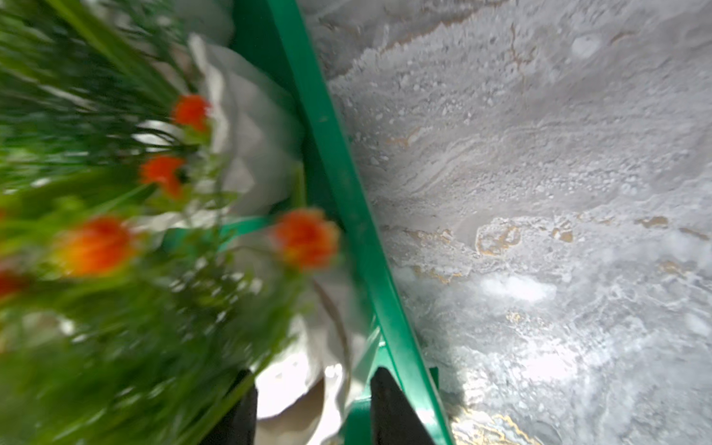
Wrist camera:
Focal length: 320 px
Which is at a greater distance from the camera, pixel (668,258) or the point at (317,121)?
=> pixel (668,258)
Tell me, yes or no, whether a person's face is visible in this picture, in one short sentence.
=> No, there is no person's face visible in the picture.
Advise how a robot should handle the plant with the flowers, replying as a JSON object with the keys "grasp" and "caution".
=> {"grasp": "Close gently on a sturdy stem or the base, not on the blooms.", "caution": "Avoid crushing or pulling off the flowers and thin leaves."}
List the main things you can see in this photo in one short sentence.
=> There are orange flowers with green leaves, white pots or wrappings, a green frame, a grey marbled surface and black gripper tips.
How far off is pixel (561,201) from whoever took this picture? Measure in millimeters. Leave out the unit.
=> 176
